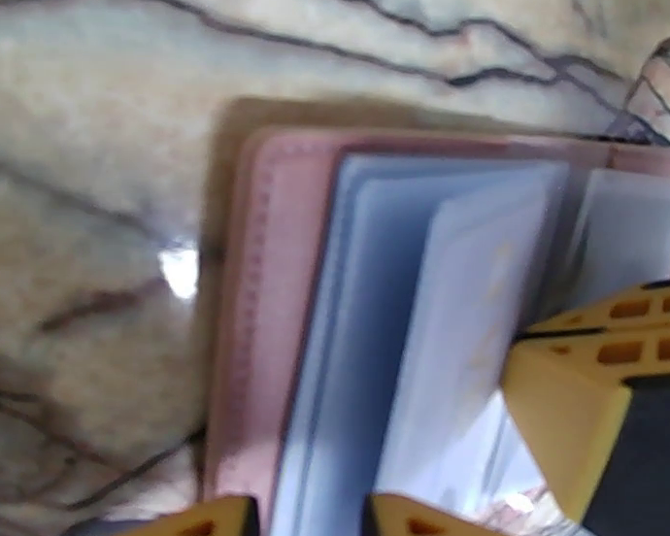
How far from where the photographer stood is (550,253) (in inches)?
5.50

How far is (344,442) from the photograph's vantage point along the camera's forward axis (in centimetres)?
11.5

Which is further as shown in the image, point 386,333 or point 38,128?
point 386,333

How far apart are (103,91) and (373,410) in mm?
73

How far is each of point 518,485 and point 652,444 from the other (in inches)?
3.09

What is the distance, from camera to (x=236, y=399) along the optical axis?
0.100 meters

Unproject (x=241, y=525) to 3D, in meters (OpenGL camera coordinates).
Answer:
(-0.012, -0.035, -0.082)

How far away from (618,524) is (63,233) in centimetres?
11.7

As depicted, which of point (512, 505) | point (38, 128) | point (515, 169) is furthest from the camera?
point (512, 505)

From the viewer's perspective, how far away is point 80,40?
0.228ft

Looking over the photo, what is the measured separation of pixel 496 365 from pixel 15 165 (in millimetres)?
106

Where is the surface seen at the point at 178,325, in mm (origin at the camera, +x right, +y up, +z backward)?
(-23, -9, -93)

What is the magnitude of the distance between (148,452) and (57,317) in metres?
0.030

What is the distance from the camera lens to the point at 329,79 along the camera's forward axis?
95mm

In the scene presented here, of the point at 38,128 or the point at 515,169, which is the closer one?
the point at 38,128

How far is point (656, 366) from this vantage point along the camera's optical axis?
11.0 centimetres

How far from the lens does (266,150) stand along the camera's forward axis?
3.46 inches

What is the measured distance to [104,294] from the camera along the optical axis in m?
0.084

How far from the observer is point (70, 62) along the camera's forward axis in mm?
70

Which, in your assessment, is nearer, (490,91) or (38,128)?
(38,128)

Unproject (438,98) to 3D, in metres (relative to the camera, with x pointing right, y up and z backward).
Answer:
(0.018, 0.030, -0.111)

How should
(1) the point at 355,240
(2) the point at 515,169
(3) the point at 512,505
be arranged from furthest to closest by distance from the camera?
(3) the point at 512,505, (2) the point at 515,169, (1) the point at 355,240

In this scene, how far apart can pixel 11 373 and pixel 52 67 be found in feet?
0.133
